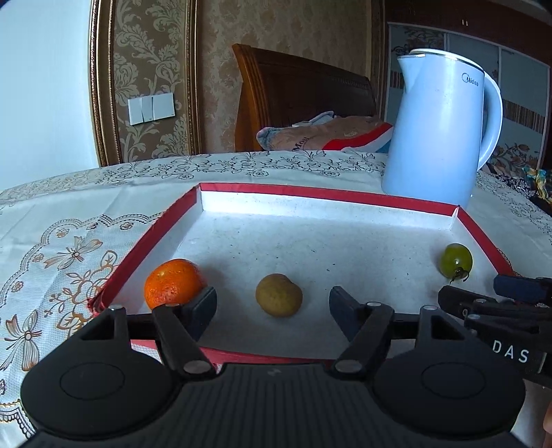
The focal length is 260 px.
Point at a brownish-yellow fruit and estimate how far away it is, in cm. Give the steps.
Pixel: (278, 296)
Edges: (260, 281), (296, 311)
Apparent size = √((296 − 260)² + (311 − 281)²) = 47 px
True size ≈ 3.1 cm
Depth = focal length × true size ÷ apparent size = 260 × 3.1 ÷ 47 = 17.1 cm
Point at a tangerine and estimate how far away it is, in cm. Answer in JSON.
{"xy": [175, 282], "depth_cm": 15.2}
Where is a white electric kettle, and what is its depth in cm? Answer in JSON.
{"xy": [437, 150], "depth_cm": 27.9}
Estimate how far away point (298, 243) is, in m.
0.24
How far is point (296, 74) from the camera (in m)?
1.21
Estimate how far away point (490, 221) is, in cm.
30.4
